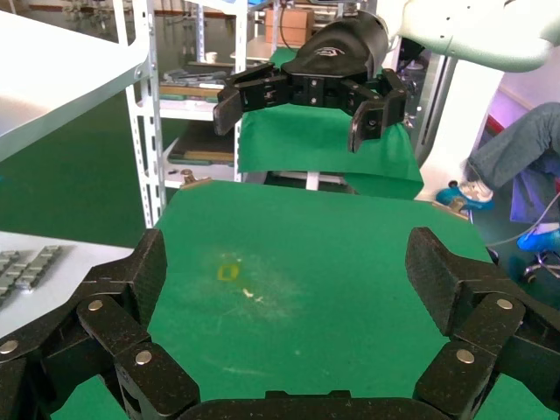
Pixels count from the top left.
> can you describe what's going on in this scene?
a black gripper is held open over a mostly bare green work surface with some pale scuffs and a small yellowish mark on it. across from it is another black gripper on a light-coloured robot arm, with metal shelving behind. at the right edge you can see part of a person's leg in grey trousers and a blue shoe.
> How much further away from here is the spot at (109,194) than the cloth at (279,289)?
64 inches
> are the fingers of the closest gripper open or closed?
open, spread wide apart
